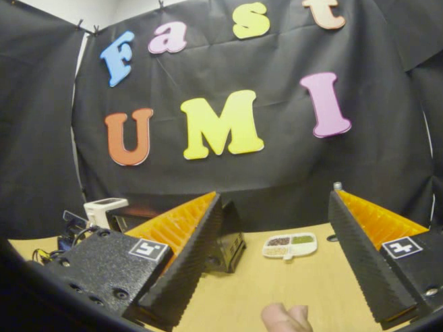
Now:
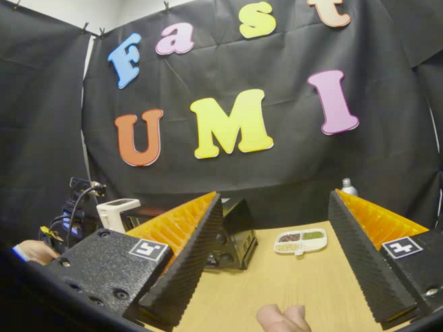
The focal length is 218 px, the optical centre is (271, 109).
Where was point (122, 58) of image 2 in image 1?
[114, 56]
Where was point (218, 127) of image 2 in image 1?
[208, 128]
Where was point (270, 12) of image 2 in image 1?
[264, 13]
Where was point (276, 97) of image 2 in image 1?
[267, 98]
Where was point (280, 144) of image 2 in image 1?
[271, 146]
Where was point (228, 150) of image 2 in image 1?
[217, 151]
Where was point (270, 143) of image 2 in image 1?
[260, 145]
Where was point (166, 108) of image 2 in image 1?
[156, 108]
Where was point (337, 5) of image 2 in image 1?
[332, 7]
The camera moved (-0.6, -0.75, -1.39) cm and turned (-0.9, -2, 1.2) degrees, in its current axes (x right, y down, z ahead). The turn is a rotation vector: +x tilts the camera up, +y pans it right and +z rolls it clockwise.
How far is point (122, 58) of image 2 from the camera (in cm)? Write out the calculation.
Same point in image 1: (114, 56)
Lens distortion: too large to triangulate
Depth ≈ 109.3 cm
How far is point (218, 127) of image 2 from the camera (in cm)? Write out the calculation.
Same point in image 1: (208, 128)
Lens distortion: small
With the camera's turn undone = (208, 128) rotated by (0.9, 2, -1.2) degrees = (217, 126)
Shift in x = 217 - 218 = -1 px, too small to triangulate
Depth ≈ 94.2 cm
